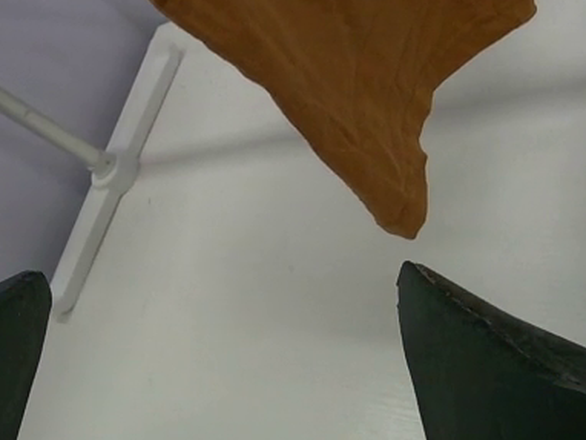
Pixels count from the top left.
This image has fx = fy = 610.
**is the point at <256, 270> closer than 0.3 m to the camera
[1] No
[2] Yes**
[1] No

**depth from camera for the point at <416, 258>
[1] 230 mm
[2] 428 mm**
[2] 428 mm

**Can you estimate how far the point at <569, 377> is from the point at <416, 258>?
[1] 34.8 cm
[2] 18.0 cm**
[1] 34.8 cm

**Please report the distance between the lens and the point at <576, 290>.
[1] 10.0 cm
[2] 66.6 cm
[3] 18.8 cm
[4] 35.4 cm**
[4] 35.4 cm

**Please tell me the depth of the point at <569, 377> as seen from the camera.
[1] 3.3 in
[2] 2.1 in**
[1] 3.3 in

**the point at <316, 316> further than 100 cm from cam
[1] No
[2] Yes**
[1] No

